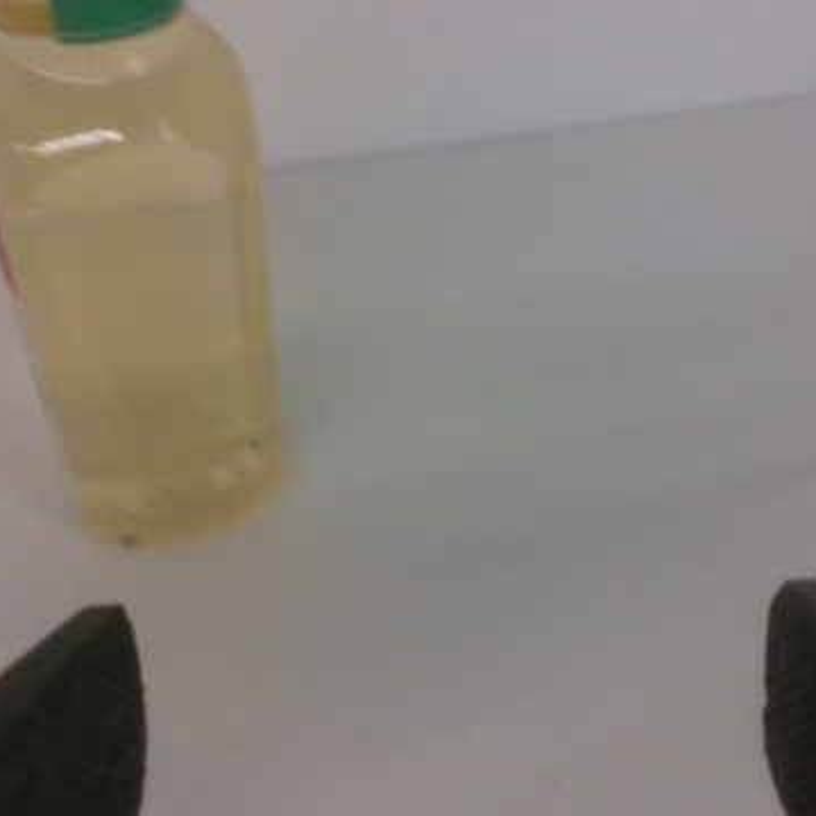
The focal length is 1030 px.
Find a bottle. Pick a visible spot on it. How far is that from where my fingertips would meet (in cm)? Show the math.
Where the fingertips would meet: at (460, 675), depth ~ 11.9 cm
Bottle: at (100, 94), depth ~ 21.5 cm
Ahead = object depth - fingertip depth = 21.5 - 11.9 = 9.6 cm
Right of the fingertips ~ -7.2 cm
Down from the fingertips ~ -9.7 cm
Total distance = sqrt(ahead**2 + right**2 + down**2) = sqrt(9.6**2 + (-7.2)**2 + (-9.7)**2) = 15.4 cm
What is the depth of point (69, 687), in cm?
9.8
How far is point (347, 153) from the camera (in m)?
0.468
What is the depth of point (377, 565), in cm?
30.1
